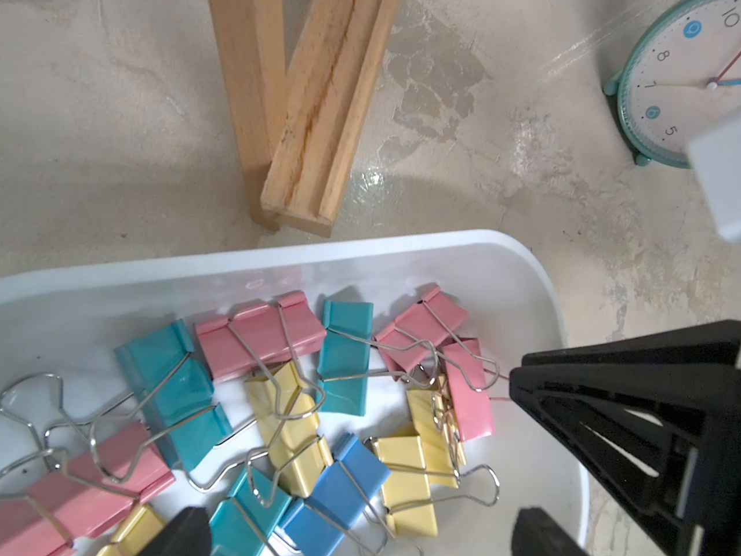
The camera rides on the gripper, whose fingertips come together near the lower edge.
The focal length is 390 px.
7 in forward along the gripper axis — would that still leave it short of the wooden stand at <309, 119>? No.
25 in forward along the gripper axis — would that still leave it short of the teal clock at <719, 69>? No.
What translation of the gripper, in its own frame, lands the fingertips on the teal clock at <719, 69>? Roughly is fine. The TCP reaches the teal clock at <719, 69> after a tool-frame translation of 26 cm to the right, 10 cm up and 26 cm forward.
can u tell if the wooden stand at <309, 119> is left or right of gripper Pretty sure it's left.
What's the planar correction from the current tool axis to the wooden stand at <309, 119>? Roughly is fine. Go 2 cm to the left and 8 cm up.
